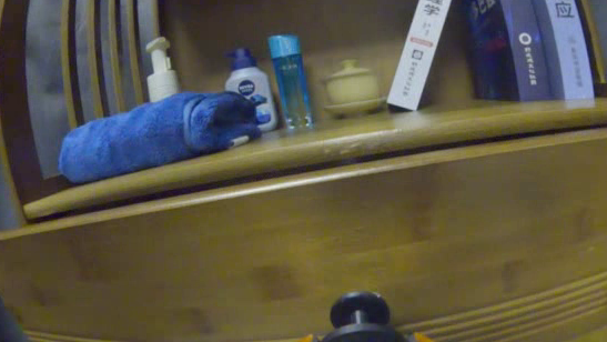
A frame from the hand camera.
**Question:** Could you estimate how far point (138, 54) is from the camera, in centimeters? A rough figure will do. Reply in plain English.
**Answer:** The distance between the lens and point (138, 54) is 46 cm.

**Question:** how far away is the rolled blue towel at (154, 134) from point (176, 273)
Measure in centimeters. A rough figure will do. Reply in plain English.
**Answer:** The Euclidean distance from point (176, 273) to the rolled blue towel at (154, 134) measures 15 cm.

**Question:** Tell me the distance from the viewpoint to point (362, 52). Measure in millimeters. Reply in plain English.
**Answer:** The camera is separated from point (362, 52) by 515 mm.

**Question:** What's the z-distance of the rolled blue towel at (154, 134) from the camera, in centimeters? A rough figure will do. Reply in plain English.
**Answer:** The z-distance from the camera to the rolled blue towel at (154, 134) is 27 cm.

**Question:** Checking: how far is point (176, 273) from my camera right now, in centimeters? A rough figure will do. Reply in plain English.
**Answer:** Point (176, 273) sits 16 cm from the camera.

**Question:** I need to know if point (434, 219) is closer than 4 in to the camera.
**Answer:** Nope

